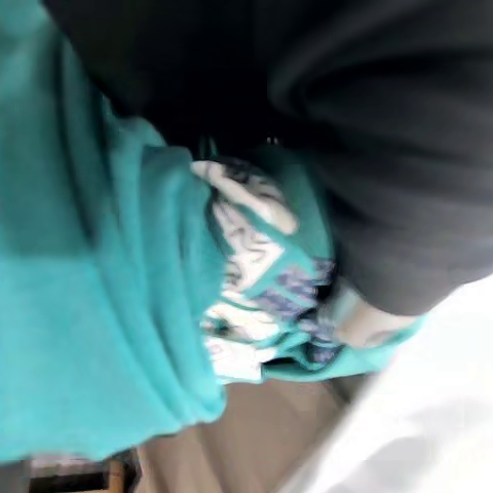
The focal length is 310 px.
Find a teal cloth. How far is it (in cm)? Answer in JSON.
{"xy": [80, 259], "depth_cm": 7.0}
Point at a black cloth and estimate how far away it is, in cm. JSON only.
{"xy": [442, 113], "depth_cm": 5.5}
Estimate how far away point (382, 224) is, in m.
0.075
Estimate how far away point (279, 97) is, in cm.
7.3
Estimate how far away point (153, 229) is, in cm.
7.4
